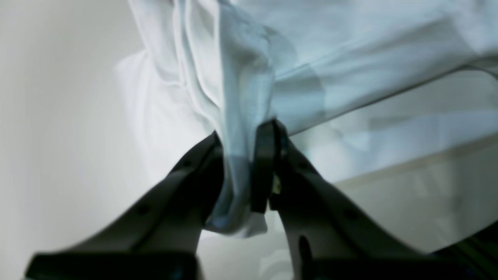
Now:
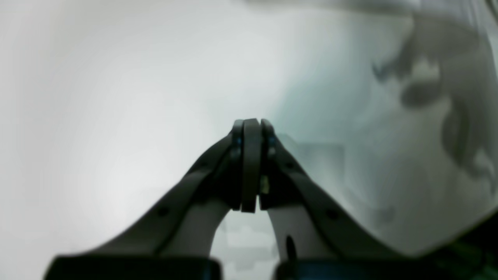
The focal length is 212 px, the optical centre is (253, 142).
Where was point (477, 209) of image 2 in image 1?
out of view
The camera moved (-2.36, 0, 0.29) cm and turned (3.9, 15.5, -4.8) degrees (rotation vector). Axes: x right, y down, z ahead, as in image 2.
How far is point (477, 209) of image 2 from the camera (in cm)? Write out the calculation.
In image 1: out of view, so can't triangulate
Depth ≈ 23.8 cm
